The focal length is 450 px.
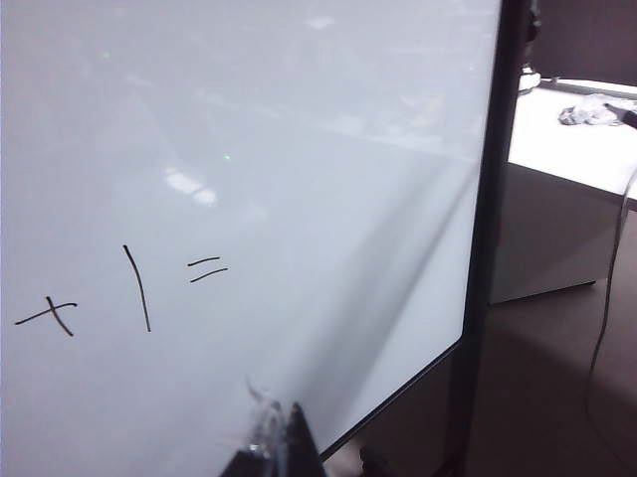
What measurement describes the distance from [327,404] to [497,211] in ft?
1.051

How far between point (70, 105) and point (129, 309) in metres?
0.136

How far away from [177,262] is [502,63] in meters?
0.392

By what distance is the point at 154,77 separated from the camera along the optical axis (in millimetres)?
266

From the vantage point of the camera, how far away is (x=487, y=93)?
496 mm

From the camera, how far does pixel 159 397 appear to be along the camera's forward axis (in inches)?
13.79

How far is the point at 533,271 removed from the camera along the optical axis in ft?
5.517

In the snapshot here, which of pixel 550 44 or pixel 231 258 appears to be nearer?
pixel 231 258

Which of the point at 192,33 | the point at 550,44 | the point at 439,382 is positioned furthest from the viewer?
the point at 550,44

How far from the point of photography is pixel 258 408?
17.12 inches

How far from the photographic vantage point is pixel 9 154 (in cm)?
23.3

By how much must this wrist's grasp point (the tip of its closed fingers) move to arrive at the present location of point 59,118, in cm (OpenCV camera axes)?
(-13.3, -10.2, 14.7)

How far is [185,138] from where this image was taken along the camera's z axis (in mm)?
291

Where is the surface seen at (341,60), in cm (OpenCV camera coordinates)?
(1.2, -13.9, 35.1)

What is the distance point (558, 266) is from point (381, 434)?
92.6cm

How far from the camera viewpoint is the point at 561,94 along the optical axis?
146.9 centimetres

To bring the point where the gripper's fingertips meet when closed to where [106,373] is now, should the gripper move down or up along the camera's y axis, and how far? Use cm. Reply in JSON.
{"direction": "down", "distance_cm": 5.4}

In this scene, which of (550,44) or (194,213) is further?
(550,44)

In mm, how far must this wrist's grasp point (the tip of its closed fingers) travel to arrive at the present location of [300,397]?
397

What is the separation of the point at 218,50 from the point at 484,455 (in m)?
1.274

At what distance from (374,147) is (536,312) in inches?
59.67

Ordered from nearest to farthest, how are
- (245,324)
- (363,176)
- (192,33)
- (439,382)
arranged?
1. (192,33)
2. (245,324)
3. (363,176)
4. (439,382)

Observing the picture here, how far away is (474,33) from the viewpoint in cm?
44.4

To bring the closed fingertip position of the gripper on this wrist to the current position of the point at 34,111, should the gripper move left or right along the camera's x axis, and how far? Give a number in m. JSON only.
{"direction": "left", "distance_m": 0.141}

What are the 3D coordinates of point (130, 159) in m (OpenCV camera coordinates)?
(-0.118, -0.048, 0.273)

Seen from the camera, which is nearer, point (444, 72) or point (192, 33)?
point (192, 33)

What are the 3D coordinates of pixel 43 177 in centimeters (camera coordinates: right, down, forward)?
(-15.4, -3.4, 24.6)
